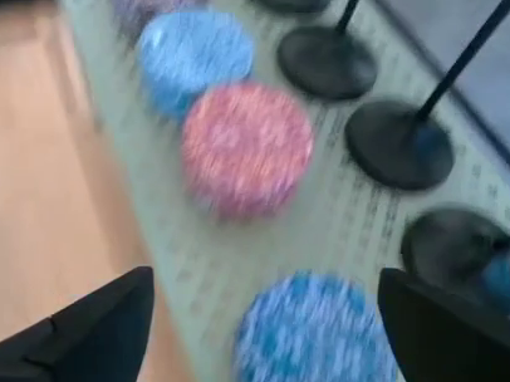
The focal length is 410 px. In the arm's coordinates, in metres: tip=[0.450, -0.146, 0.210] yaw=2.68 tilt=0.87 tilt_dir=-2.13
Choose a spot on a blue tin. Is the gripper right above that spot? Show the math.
Blue tin: at (317, 351)
Where the gripper would land: (244, 331)
Gap right in the picture ≈ 0.026 m
Gap up in the picture ≈ -0.007 m
Picture right, in the arm's axes = (cos(yaw), sin(yaw)) = (cos(2.68), sin(2.68)) = (-0.895, 0.445)
Picture up, in the arm's axes = (-sin(yaw), cos(yaw)) = (-0.445, -0.895)
Move = gap right * picture right + gap up * picture up = 0.026 * (-0.895, 0.445) + (-0.007) * (-0.445, -0.895) = (-0.020, 0.018) m
New position = tip + move = (0.450, -0.146) + (-0.020, 0.018) = (0.430, -0.128) m
Distance to move = sqrt((-0.020)^2 + 0.018^2) = 0.027 m
Lined up (within 0.02 m)? 0.027 >= 0.02, so no
